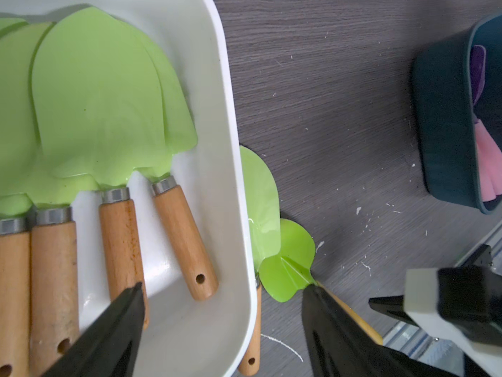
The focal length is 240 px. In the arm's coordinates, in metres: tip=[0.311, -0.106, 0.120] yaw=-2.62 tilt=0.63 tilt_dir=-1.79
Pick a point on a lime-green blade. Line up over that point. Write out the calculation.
Lime-green blade: pixel (97, 97)
Where the gripper would land: (168, 243)
Gap right in the image: about -0.044 m
Gap up in the image: about 0.089 m
Image right, in the arm's axes = (cos(yaw), sin(yaw)) = (cos(-2.62), sin(-2.62)) = (-0.867, -0.498)
Image up, in the arm's axes = (-sin(yaw), cos(yaw)) = (0.498, -0.867)
Move = gap right * image right + gap up * image up = -0.044 * (-0.867, -0.498) + 0.089 * (0.498, -0.867) = (0.082, -0.055) m
Target = tip + move = (0.311, -0.106) + (0.082, -0.055) = (0.393, -0.161) m
Distance to move = sqrt(0.082^2 + (-0.055)^2) = 0.099 m
Lined up before moving (within 0.02 m)? 0.099 >= 0.02, so no
